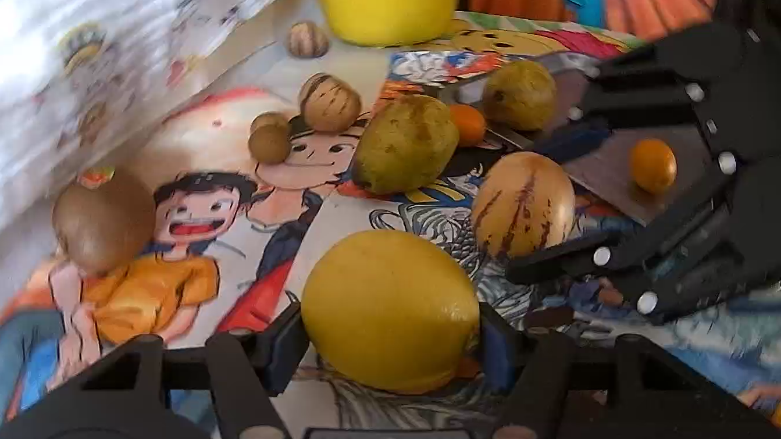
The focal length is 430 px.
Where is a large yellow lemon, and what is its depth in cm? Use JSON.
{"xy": [389, 309], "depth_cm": 12.4}
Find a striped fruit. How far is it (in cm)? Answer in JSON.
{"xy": [525, 201], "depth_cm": 17.4}
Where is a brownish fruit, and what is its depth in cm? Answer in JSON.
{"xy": [102, 217], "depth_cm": 18.3}
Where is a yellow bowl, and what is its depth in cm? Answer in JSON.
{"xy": [406, 7], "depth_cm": 45.9}
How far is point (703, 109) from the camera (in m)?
0.141
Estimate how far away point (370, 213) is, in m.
0.231
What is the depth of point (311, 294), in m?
0.134
